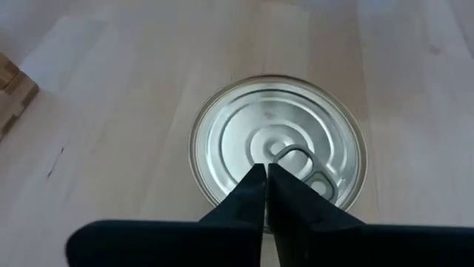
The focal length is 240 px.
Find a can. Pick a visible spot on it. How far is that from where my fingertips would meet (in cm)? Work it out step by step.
Where the fingertips would meet: at (261, 177), depth: about 11.0 cm
Can: at (270, 112), depth: about 12.8 cm
Ahead = object depth - fingertip depth = 12.8 - 11.0 = 1.8 cm
Right of the fingertips: about 0.7 cm
Down from the fingertips: about -3.1 cm
Straight-line distance = sqrt(ahead^2 + right^2 + down^2) = sqrt(1.8^2 + 0.7^2 + (-3.1)^2) = 3.7 cm
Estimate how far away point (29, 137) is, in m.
0.158
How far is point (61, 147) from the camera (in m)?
0.155
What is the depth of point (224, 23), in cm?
21.6
